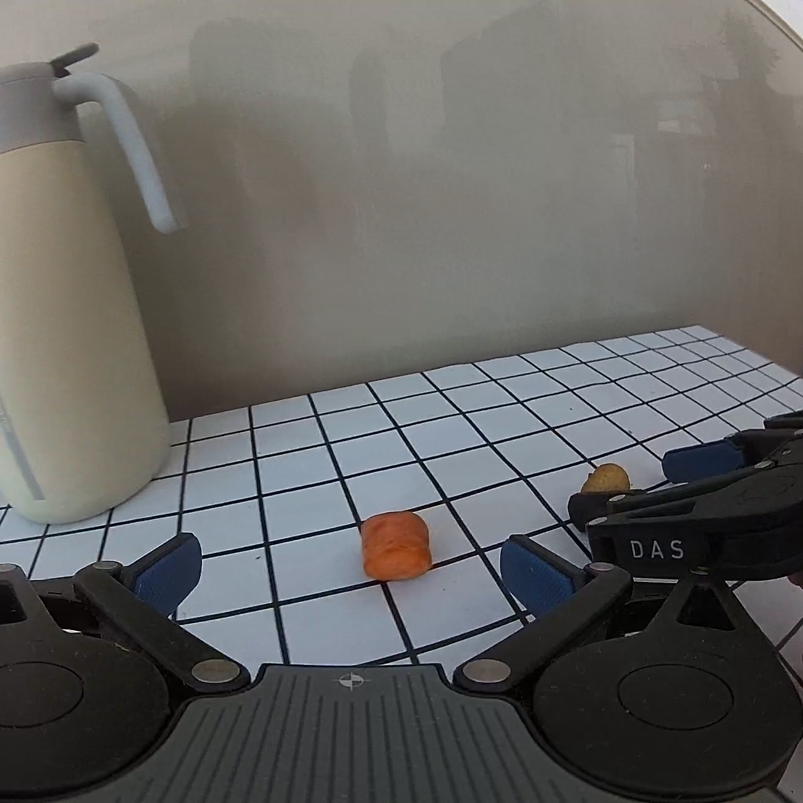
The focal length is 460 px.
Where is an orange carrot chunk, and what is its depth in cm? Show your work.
Pixel: (397, 546)
Opposite edges: (361, 550), (430, 542)
Span in the image = √((430 - 361)² + (550 - 542)²) = 69 px
True span ≈ 2.9 cm
Distance from the camera = focal length · true span / span in the image = 460 · 2.9 / 69 = 19.3 cm
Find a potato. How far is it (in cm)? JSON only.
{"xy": [606, 479], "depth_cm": 20.7}
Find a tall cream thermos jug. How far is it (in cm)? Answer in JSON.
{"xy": [42, 296], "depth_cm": 19.1}
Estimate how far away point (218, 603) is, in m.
0.190
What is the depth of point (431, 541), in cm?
21.3
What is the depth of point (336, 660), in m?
0.161
